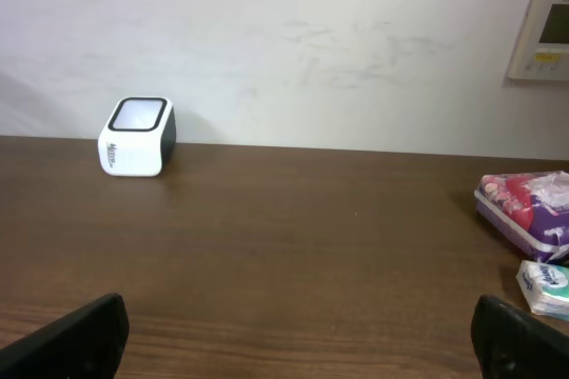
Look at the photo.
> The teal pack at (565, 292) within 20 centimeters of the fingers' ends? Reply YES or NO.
NO
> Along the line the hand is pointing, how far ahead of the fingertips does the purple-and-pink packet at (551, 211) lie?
9.5 inches forward.
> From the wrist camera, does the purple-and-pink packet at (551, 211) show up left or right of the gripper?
It's right for the purple-and-pink packet at (551, 211).
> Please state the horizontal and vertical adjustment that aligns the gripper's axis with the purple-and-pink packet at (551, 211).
It's 10.4 inches right and 3.8 inches down in the gripper's frame.
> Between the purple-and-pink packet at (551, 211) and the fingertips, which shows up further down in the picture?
In the picture, the fingertips appear further down.
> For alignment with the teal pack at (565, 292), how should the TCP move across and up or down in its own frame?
The alignment correction needed for the teal pack at (565, 292) in gripper coordinates is 8.9 inches right and 5.0 inches down.
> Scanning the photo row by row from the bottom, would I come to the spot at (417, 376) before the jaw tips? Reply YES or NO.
YES.
